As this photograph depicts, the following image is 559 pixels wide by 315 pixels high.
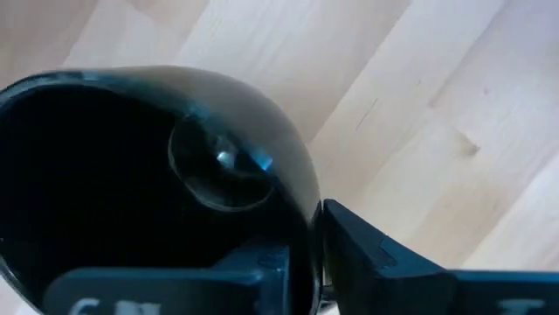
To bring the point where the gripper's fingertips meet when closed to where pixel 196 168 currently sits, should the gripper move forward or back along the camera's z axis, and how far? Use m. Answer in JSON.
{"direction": "forward", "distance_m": 0.050}

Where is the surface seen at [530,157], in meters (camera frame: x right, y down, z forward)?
(0.167, -0.002, 0.188)

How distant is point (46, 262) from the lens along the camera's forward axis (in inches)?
3.98

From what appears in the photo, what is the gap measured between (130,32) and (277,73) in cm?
8.3

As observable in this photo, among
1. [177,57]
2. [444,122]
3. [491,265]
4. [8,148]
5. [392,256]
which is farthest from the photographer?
[491,265]

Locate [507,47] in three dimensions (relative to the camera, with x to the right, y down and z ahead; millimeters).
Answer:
(139, -69, 172)

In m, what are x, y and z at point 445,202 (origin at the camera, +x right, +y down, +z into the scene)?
(0.110, 0.028, 0.188)

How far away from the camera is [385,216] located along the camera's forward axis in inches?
7.32

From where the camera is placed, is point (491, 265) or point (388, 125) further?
point (491, 265)

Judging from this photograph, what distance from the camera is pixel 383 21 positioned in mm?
163

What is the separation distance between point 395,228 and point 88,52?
0.212 m

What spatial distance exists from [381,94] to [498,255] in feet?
0.476

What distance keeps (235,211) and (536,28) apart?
214 millimetres

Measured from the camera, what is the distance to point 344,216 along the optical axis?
88mm

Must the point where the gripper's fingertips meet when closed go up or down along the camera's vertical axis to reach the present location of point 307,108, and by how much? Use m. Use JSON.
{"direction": "up", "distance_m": 0.050}

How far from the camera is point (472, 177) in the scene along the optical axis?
18.6cm

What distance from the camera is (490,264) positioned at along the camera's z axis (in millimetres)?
200

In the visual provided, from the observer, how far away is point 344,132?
173 mm

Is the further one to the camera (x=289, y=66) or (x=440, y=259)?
(x=440, y=259)

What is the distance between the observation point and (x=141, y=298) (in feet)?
0.118

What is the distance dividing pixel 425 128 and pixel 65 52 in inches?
8.39

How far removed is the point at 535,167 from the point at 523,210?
31mm

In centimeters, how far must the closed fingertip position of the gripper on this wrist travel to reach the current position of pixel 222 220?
7.2

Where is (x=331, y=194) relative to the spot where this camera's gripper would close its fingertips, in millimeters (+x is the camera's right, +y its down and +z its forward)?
(21, 3, 70)

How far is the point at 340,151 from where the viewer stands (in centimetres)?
17.5

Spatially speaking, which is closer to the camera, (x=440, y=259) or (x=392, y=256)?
(x=392, y=256)

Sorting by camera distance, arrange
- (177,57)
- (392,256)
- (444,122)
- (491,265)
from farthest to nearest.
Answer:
(491,265), (444,122), (177,57), (392,256)
